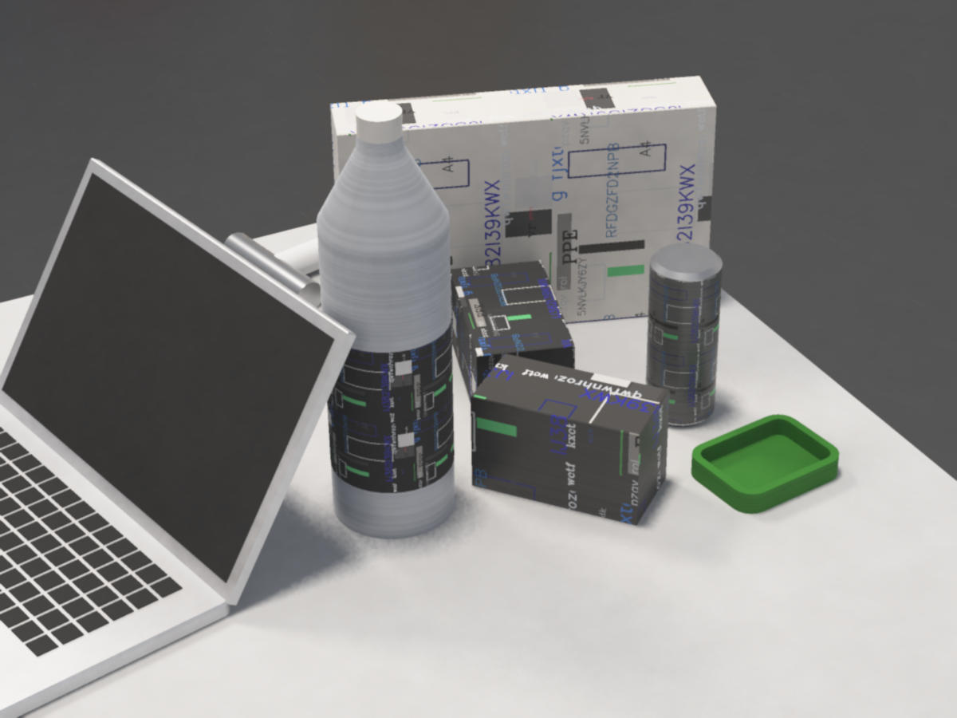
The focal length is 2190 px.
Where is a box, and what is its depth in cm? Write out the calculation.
Position in the image: (569, 438)
Opposite edges: (471, 417), (666, 460)
Span in pixels = √((666 − 471)² + (460 − 417)²) = 200 px
Physical span ≈ 14.4 cm
Depth = focal length × physical span ÷ span in pixels = 2190 × 14.4 ÷ 200 = 157.7 cm
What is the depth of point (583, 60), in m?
3.856
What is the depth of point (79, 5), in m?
4.085
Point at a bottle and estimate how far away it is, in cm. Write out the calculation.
Position in the image: (394, 338)
Opposite edges: (336, 321), (450, 318)
Span in pixels = √((450 − 336)² + (321 − 318)²) = 114 px
Physical span ≈ 7.8 cm
Depth = focal length × physical span ÷ span in pixels = 2190 × 7.8 ÷ 114 = 149.8 cm
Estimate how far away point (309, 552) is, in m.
1.529
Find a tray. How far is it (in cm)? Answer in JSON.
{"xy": [765, 463], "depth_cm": 160.8}
